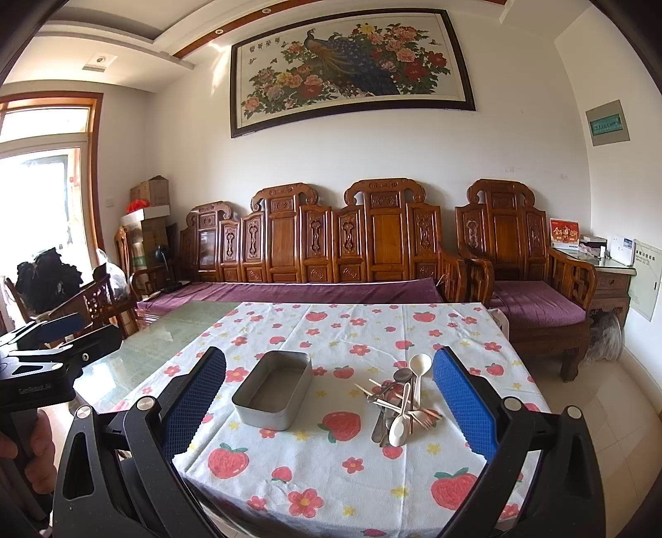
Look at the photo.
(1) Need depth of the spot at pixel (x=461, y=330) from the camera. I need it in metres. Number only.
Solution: 0.707
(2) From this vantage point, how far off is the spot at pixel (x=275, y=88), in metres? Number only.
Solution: 1.483
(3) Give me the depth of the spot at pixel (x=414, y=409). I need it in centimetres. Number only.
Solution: 43.6
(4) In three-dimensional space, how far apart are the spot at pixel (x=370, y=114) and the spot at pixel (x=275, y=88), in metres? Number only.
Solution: 0.752
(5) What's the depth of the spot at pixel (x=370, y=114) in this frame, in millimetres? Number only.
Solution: 1422
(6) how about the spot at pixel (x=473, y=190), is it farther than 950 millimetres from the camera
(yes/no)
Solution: Yes
